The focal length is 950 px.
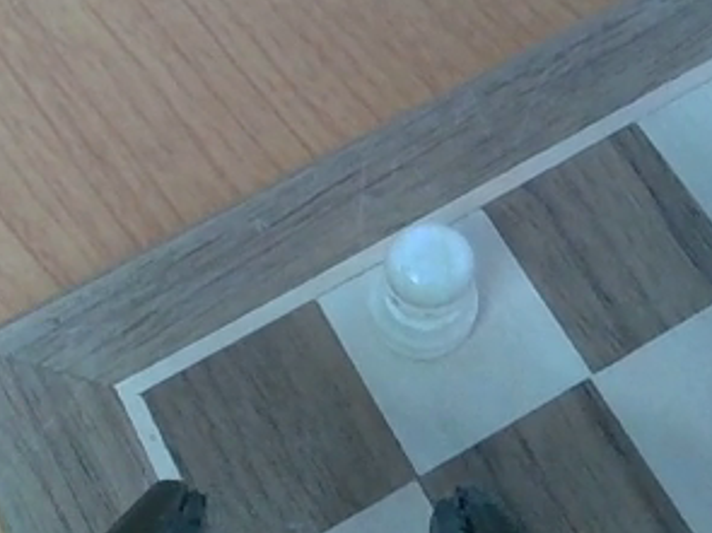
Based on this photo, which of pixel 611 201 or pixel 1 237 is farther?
pixel 1 237

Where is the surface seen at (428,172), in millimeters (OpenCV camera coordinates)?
(11, -15, 152)

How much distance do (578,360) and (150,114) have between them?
95 millimetres

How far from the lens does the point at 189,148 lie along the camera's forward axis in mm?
182

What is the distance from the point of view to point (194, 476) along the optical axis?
0.455 ft

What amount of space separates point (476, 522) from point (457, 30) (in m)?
0.13

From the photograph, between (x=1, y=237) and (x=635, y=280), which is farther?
(x=1, y=237)

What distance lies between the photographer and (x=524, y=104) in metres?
0.16

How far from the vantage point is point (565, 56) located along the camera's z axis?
158 millimetres

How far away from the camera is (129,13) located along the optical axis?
19.1 centimetres

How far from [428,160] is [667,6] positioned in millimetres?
50

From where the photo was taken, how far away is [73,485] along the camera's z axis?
13.9 cm

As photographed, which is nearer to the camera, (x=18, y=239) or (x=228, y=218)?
(x=228, y=218)

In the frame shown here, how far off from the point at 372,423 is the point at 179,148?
7.2 centimetres

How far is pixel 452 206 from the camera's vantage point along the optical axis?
0.494 feet

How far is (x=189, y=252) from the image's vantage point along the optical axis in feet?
0.49

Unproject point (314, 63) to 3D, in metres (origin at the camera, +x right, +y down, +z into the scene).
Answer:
(-0.008, -0.041, 0.187)

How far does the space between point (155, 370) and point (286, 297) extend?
0.074 feet

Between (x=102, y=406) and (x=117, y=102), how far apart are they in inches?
2.73

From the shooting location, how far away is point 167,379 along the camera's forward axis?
0.14 m

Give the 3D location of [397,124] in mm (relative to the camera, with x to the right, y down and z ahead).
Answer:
(7, -24, 155)
